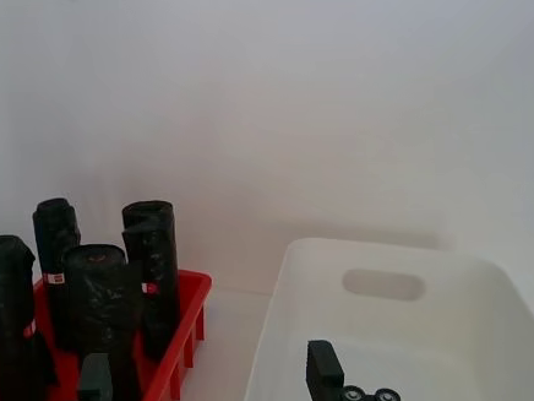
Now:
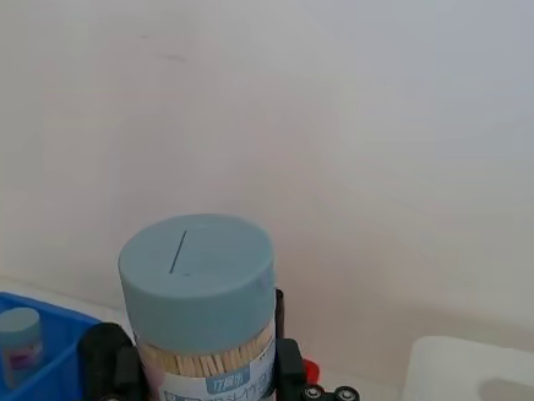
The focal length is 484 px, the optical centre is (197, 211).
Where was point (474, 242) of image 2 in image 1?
[338, 158]
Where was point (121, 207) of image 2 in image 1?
[19, 152]
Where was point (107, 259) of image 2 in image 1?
[8, 206]
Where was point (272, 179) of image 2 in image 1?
[163, 113]
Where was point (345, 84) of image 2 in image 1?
[223, 18]
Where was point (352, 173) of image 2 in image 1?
[233, 103]
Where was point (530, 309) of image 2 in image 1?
[384, 213]
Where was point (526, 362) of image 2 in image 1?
[378, 252]
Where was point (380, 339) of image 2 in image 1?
[266, 255]
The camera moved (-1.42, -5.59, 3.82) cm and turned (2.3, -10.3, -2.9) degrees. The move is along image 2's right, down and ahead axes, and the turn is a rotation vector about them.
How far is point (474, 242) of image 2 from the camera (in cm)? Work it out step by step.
Match in image 1: (338, 158)
Lens distortion: small
Corrected for the turn = (338, 158) rotated by (-2.3, 10.3, 2.9) degrees = (440, 184)
Parallax in y = 184 - 242 = -58 px
Pixels from centre = 184 - 211 = -27 px
Depth = (focal length * move down - pixels from centre * move ahead) / parallax = (484 * (-5.59) - (-27) * 3.82) / (-58) = (-2705.56 - (-103.14)) / (-58) = -2602.42 / (-58) = 44.9 cm
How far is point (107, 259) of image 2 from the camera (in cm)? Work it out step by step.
Match in image 1: (8, 206)
Lens distortion: small
Corrected for the turn = (8, 206) rotated by (-2.3, 10.3, 2.9) degrees = (103, 218)
Parallax in y = 218 - 259 = -41 px
Pixels from centre = 218 - 211 = 7 px
Depth = (focal length * move down - pixels from centre * move ahead) / parallax = (484 * (-5.59) - 7 * 3.82) / (-41) = (-2705.56 - 26.74) / (-41) = -2732.3 / (-41) = 66.6 cm
